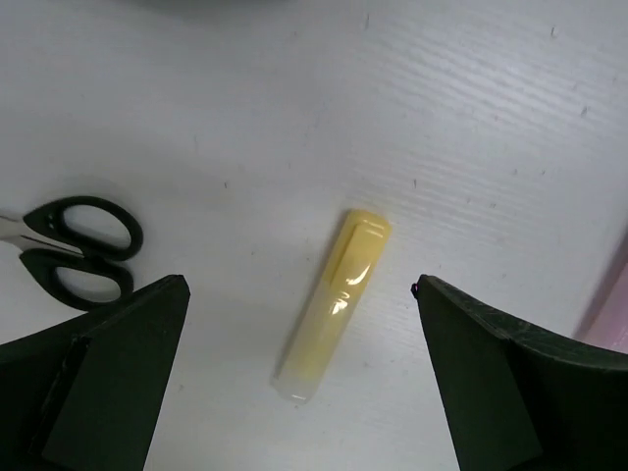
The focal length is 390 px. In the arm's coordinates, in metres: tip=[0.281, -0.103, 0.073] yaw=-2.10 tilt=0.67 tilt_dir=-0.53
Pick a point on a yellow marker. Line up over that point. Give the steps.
Yellow marker: at (363, 237)
Spot straight below the gripper: (306, 246)
Gap right in the image ≈ 0.030 m
Gap up in the image ≈ 0.007 m
Image right, in the arm's axes = (cos(yaw), sin(yaw)) = (cos(-2.10), sin(-2.10)) = (-0.505, -0.863)
Image up, in the arm's axes = (-sin(yaw), cos(yaw)) = (0.863, -0.505)
Move = gap right × image right + gap up × image up = 0.030 × (-0.505, -0.863) + 0.007 × (0.863, -0.505) = (-0.009, -0.029) m
Target = tip + move = (0.281, -0.103) + (-0.009, -0.029) = (0.272, -0.132) m
Distance to move = √((-0.009)² + (-0.029)²) = 0.030 m
Lined up to begin with (within 0.02 m)? 0.030 ≥ 0.02, so no
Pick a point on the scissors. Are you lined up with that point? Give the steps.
Scissors: at (51, 245)
Spot straight below the gripper: (306, 246)
Gap right in the image ≈ -0.138 m
Gap up in the image ≈ 0.002 m
Image right, in the arm's axes = (cos(yaw), sin(yaw)) = (cos(-2.10), sin(-2.10)) = (-0.505, -0.863)
Image up, in the arm's axes = (-sin(yaw), cos(yaw)) = (0.863, -0.505)
Move = gap right × image right + gap up × image up = -0.138 × (-0.505, -0.863) + 0.002 × (0.863, -0.505) = (0.071, 0.118) m
Target = tip + move = (0.281, -0.103) + (0.071, 0.118) = (0.352, 0.015) m
Distance to move = √(0.071² + 0.118²) = 0.138 m
Lined up (within 0.02 m)? 0.138 ≥ 0.02, so no
